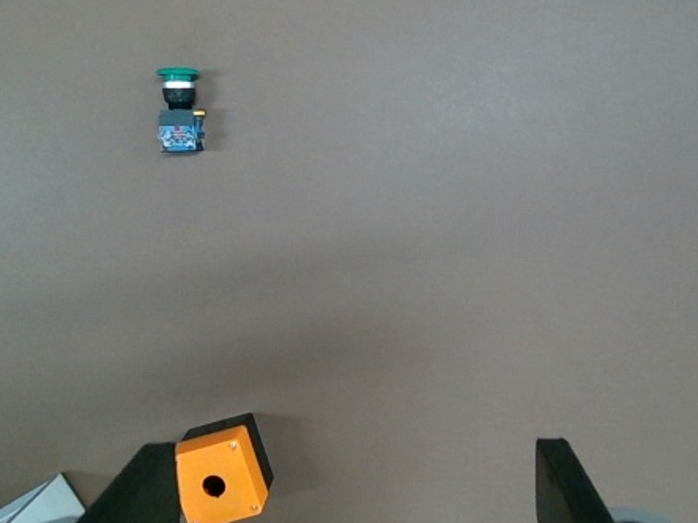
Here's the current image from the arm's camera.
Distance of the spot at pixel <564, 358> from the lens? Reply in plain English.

The camera is 61.5 centimeters from the spot at pixel <564, 358>.

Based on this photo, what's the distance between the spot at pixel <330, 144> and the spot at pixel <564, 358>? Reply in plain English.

The distance is about 32.2 centimeters.

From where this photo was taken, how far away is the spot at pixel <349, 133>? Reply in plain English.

It's 59.2 centimeters away.

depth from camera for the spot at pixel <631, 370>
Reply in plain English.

Its depth is about 61.2 centimeters.

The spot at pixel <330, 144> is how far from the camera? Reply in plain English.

It's 59.5 centimeters away.

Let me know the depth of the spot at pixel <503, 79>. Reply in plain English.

About 57.2 centimeters.

